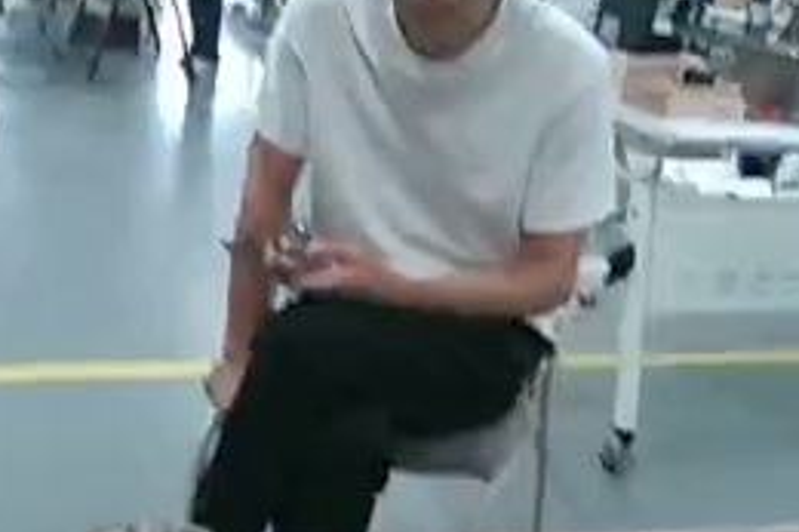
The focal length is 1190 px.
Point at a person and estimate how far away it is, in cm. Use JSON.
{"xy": [419, 216], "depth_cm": 151.5}
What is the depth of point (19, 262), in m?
3.430
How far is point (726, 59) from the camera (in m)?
2.470
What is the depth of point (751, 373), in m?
3.123
